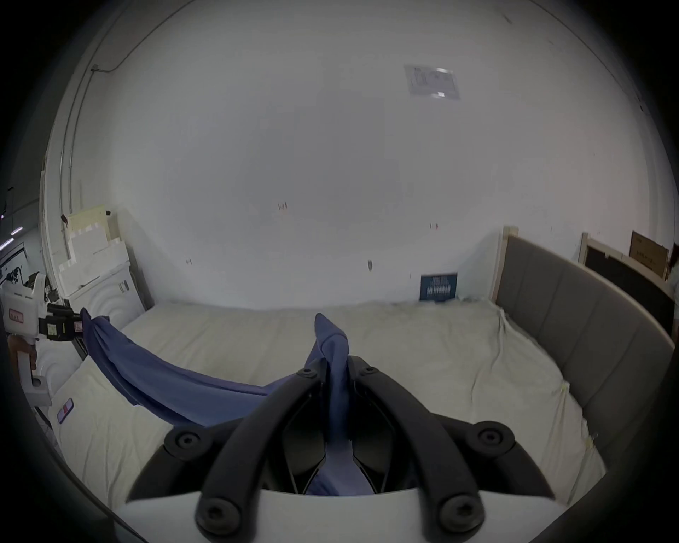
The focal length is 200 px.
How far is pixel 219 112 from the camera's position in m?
0.630

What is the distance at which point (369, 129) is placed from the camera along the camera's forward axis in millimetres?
638

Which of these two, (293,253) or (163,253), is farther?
(163,253)

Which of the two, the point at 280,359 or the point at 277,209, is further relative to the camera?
the point at 277,209

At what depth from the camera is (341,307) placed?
0.864m

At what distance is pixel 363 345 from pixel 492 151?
94.7 cm

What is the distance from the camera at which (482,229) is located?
0.725 metres

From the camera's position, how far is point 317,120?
639mm

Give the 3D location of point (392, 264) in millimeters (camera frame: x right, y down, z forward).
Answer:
(219, -30, 828)

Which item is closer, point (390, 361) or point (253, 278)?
point (390, 361)

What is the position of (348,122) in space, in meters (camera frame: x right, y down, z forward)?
(0.032, -0.573, 0.635)

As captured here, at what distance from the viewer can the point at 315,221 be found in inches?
31.20

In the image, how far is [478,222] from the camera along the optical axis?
2.352ft

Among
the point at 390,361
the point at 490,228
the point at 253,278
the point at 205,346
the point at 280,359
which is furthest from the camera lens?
the point at 253,278

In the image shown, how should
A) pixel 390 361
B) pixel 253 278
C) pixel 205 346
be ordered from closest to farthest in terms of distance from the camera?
pixel 390 361
pixel 205 346
pixel 253 278

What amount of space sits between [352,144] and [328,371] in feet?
2.579

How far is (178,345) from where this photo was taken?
63.3 centimetres

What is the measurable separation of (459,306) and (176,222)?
1463 mm

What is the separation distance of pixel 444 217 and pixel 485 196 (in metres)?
0.223

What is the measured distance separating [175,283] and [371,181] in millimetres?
1282

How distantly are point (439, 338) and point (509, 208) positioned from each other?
680mm

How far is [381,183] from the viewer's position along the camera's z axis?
715 millimetres

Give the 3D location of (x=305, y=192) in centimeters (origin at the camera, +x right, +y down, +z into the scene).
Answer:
(-14.0, -31.6, 75.4)
